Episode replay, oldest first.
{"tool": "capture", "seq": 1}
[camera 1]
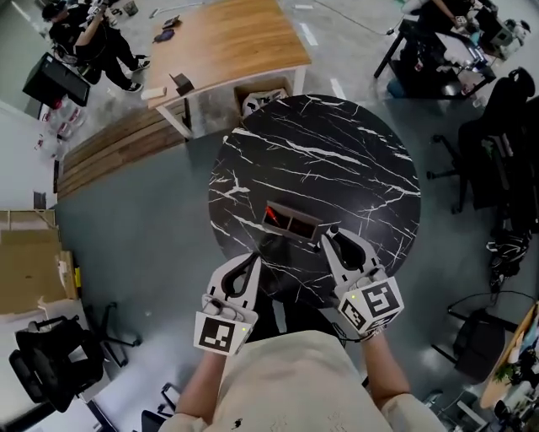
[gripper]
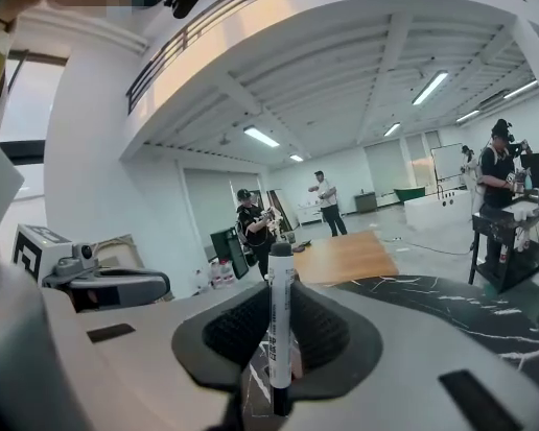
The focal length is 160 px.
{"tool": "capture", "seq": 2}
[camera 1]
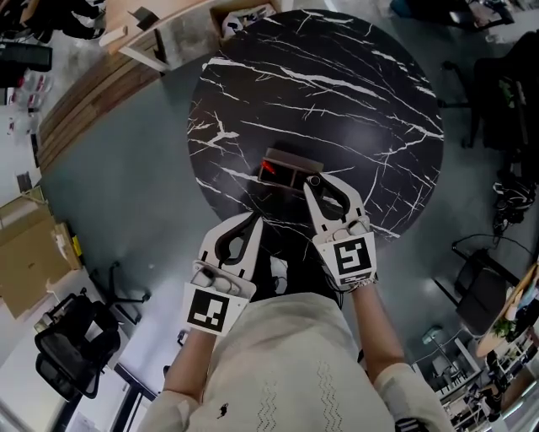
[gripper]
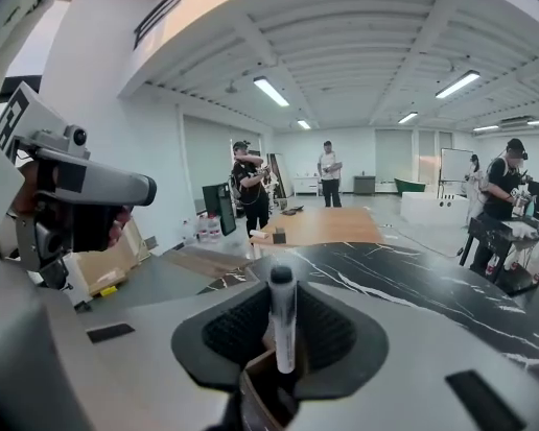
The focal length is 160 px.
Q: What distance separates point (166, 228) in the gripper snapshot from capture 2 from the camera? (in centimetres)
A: 268 cm
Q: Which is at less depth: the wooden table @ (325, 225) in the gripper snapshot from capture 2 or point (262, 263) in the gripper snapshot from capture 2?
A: Point (262, 263) in the gripper snapshot from capture 2
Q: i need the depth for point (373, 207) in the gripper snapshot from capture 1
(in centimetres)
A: 518 cm
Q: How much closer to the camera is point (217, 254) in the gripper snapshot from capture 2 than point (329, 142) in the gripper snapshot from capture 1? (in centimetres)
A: 197 cm
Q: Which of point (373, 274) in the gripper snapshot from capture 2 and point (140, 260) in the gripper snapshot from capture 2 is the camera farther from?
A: Point (140, 260) in the gripper snapshot from capture 2
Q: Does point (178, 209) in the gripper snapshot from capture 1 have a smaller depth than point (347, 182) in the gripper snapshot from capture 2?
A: Yes
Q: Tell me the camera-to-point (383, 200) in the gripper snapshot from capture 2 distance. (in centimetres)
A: 455 cm
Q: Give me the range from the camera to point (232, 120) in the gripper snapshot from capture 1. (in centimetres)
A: 251 cm
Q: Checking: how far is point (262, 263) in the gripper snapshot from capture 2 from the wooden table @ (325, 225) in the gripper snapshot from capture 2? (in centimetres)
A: 108 cm
